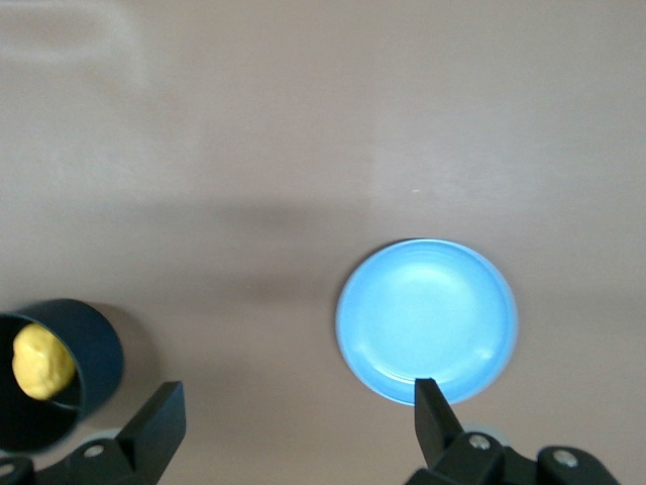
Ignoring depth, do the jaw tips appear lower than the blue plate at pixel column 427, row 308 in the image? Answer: yes
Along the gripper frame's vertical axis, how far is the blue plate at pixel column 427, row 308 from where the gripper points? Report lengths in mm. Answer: down: 49 millimeters
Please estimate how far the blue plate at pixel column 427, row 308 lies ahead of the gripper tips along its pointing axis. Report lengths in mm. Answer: 286 millimeters
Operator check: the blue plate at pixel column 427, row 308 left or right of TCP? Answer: right
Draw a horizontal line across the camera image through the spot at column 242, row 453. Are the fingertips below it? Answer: no
